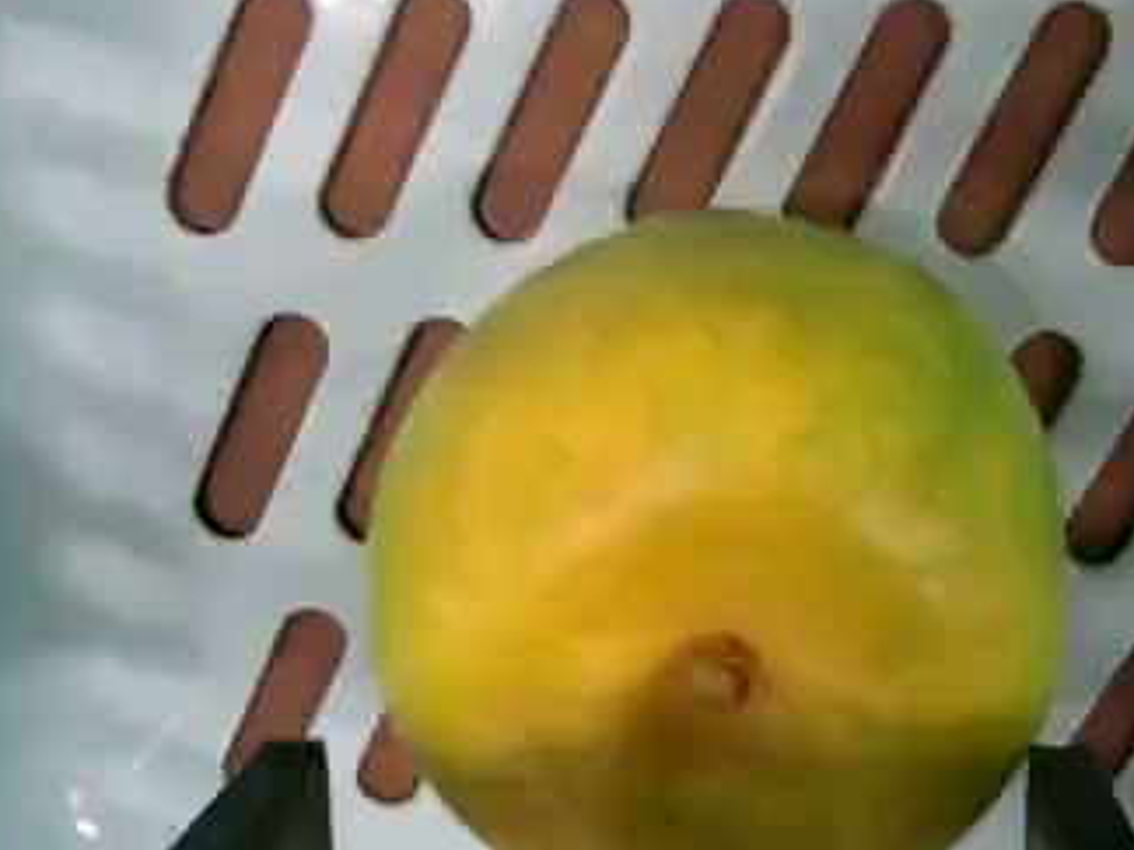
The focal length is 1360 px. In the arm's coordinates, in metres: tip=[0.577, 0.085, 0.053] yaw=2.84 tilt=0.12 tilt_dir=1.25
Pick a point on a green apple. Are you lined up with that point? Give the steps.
Green apple: pixel (715, 568)
Going straight down, the gripper lands at: (683, 781)
Offset right in the image ≈ 0.006 m
Offset up in the image ≈ 0.035 m
Image right, in the arm's axes = (cos(yaw), sin(yaw)) = (cos(2.84), sin(2.84)) = (-0.955, 0.297)
Image up, in the arm's axes = (-sin(yaw), cos(yaw)) = (-0.297, -0.955)
Move = offset right × image right + offset up × image up = 0.006 × (-0.955, 0.297) + 0.035 × (-0.297, -0.955) = (-0.016, -0.032) m
Goal = tip + move = (0.577, 0.085) + (-0.016, -0.032) = (0.561, 0.053) m
Distance to move = √((-0.016)² + (-0.032)²) = 0.036 m
Lined up (within 0.02 m)? 0.036 ≥ 0.02, so no
